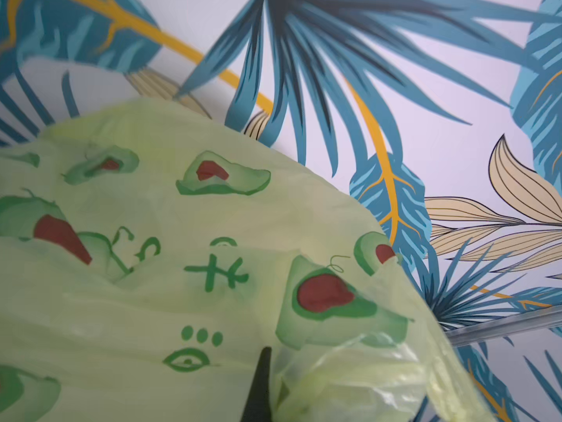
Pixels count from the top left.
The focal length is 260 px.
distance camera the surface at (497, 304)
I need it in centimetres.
68.6 centimetres.

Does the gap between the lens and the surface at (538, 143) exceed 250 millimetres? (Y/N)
Y.

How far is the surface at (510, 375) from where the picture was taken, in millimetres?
684 millimetres.

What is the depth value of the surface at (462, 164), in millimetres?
402 millimetres.

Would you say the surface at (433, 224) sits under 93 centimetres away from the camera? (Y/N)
Y.

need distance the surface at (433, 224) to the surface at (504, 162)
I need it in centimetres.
14.0 centimetres.

